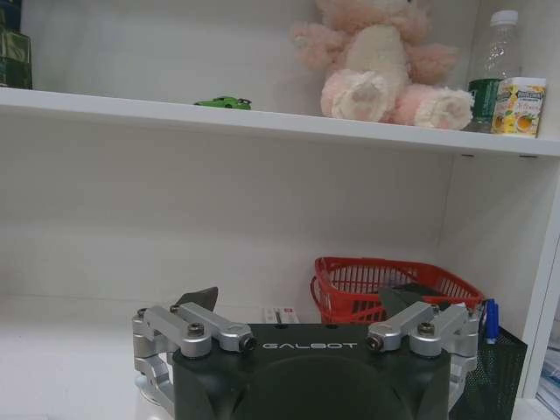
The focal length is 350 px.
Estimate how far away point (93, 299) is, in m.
0.650
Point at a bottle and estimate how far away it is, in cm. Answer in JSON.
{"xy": [496, 59], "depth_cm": 48.7}
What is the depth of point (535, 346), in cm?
45.9
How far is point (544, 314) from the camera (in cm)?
45.1
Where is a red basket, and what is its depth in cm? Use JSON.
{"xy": [366, 277], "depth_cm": 67.0}
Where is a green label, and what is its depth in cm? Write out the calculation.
Position in the image: (483, 89)
Edge pixels: (476, 118), (485, 78)
Size in the image = sqrt((485 - 476)^2 + (118 - 78)^2) = 41 px
Real size: about 5.6 cm
Depth = focal length * real size / size in the image = 350 * 5.6 / 41 = 47.8 cm
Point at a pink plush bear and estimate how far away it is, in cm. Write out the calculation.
Position in the image: (366, 45)
Edge pixels: (306, 64), (453, 64)
Size in the image = 453 - 306 = 147 px
Real size: about 22.1 cm
Depth = focal length * real size / size in the image = 350 * 22.1 / 147 = 52.6 cm
